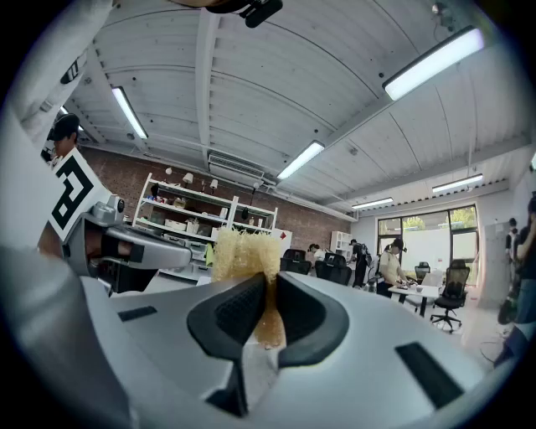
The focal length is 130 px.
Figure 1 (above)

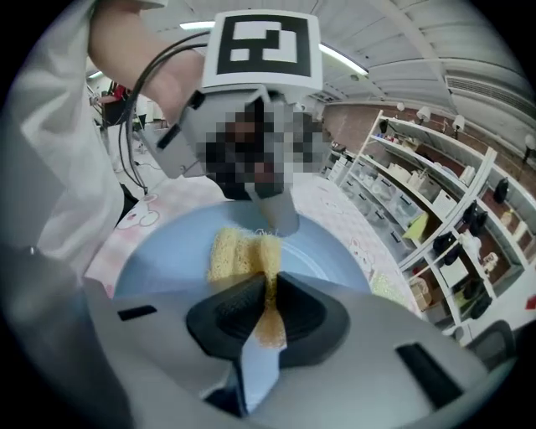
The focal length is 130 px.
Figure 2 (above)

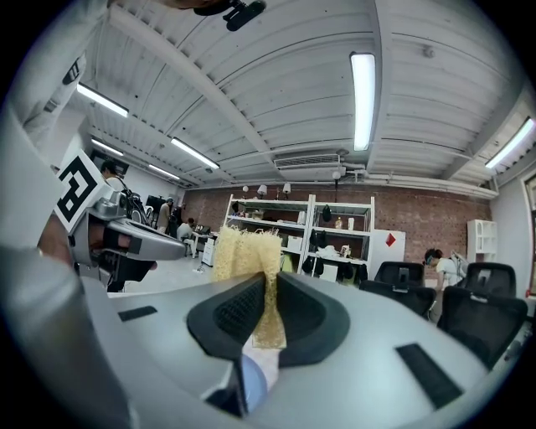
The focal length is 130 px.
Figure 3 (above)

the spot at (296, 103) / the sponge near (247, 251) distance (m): 1.91
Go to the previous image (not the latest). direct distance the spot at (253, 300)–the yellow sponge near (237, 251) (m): 0.05
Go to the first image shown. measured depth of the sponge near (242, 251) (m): 0.11
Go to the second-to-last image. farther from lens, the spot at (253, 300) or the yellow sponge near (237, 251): yellow sponge near (237, 251)
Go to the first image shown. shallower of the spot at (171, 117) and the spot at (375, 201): spot at (171, 117)
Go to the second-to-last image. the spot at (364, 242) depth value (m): 0.29
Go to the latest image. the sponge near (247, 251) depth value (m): 0.11
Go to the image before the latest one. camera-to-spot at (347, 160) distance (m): 2.66
